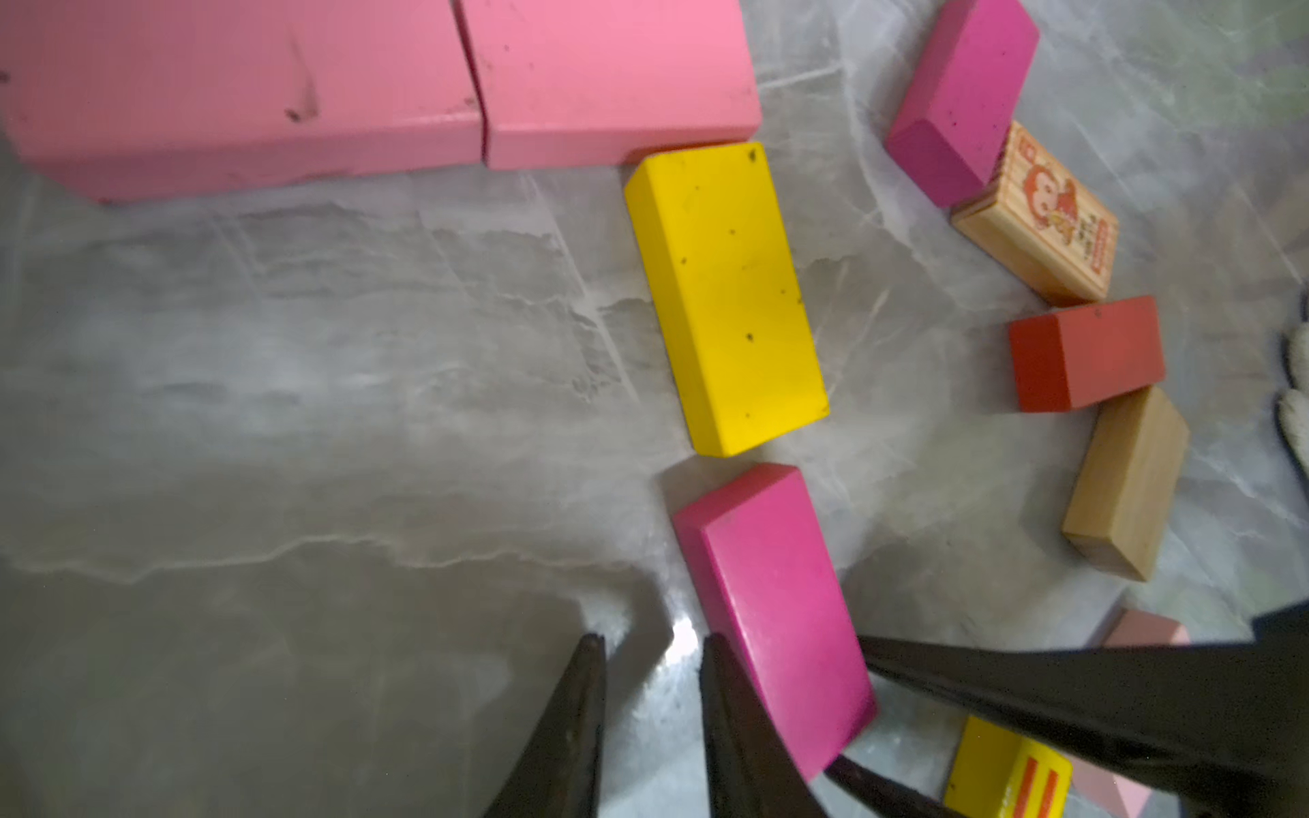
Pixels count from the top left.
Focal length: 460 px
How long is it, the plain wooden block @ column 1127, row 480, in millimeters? 64 mm
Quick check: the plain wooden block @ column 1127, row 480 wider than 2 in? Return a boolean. False
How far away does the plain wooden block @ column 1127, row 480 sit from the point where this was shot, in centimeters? 15.5 cm
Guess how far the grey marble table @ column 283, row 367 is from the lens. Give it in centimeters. 8.1 cm
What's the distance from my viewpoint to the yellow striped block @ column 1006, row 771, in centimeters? 12.8 cm
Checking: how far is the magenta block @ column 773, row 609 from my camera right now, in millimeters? 98 mm
